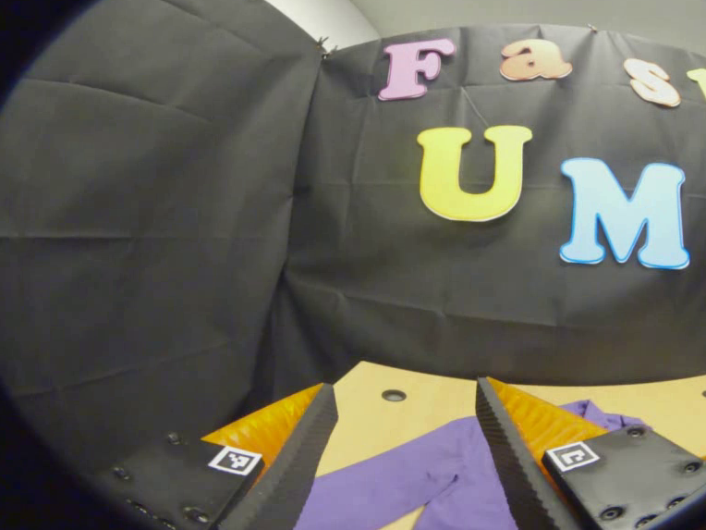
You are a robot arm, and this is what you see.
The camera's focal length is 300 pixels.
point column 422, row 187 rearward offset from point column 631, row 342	38cm
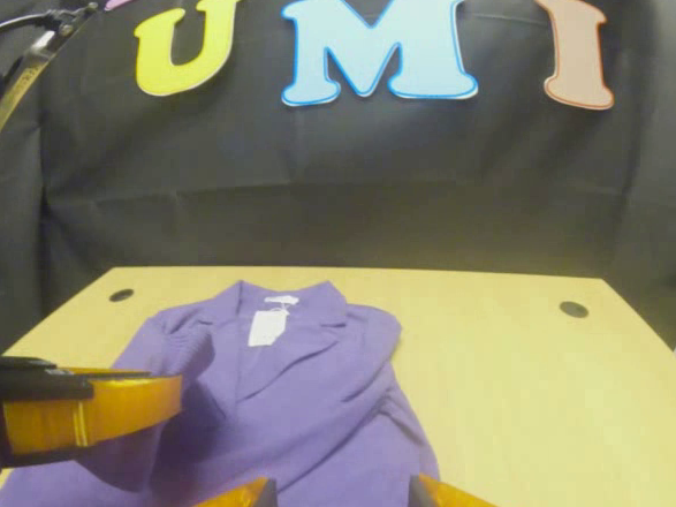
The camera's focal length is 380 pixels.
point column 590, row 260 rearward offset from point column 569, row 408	32cm
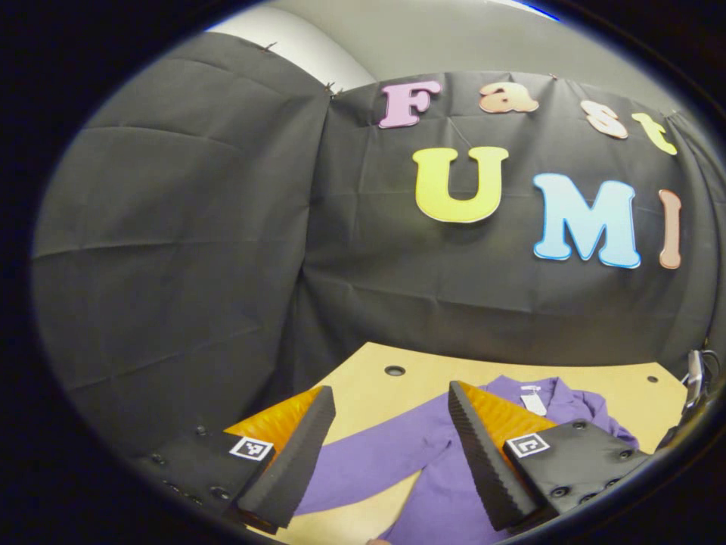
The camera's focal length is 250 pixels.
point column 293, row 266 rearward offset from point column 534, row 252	47cm
